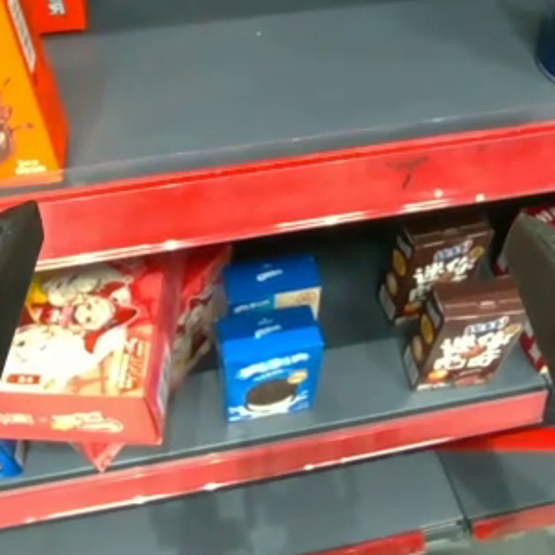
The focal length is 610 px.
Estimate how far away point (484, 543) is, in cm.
101.8
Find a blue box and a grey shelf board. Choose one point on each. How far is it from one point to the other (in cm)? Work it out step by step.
Blue box: at (269, 340), depth ≈ 57.1 cm
Grey shelf board: at (293, 37), depth ≈ 37.9 cm
Difference in the image plane ≈ 21.5 cm
Depth difference = 57.1 − 37.9 = 19.2 cm
Total distance = √(difference in the image plane² + depth difference²) = √(21.5² + 19.2²) = 28.8 cm
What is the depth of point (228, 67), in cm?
36.0
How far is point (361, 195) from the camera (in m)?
0.33
